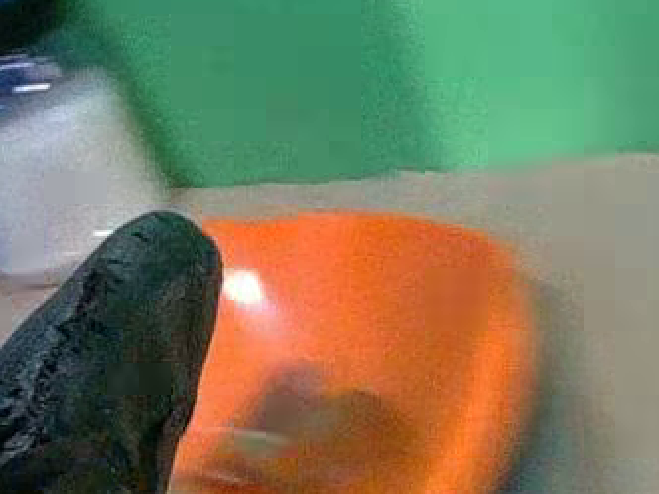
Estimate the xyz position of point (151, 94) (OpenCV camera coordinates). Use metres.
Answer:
(-0.108, -0.095, 0.506)

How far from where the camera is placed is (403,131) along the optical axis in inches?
18.07

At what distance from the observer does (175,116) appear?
0.51 meters

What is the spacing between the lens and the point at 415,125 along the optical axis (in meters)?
0.45

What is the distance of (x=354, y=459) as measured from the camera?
277 mm

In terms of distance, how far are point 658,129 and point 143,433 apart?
383 millimetres

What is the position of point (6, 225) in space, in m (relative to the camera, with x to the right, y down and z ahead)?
(-0.180, -0.013, 0.477)

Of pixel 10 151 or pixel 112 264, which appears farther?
pixel 10 151

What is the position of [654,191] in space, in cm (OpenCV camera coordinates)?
(16.1, -2.7, 38.1)

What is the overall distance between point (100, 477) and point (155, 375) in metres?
0.01

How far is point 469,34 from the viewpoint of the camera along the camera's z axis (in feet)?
1.34

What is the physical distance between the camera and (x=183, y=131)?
0.52 meters

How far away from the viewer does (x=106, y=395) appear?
0.07 m

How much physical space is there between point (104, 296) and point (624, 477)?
223mm

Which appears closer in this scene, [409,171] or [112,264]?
[112,264]

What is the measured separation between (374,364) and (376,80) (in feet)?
0.66

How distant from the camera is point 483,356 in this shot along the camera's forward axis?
0.805 feet

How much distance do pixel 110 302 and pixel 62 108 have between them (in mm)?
409

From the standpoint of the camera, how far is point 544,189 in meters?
0.41

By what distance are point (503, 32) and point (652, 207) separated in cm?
11.7
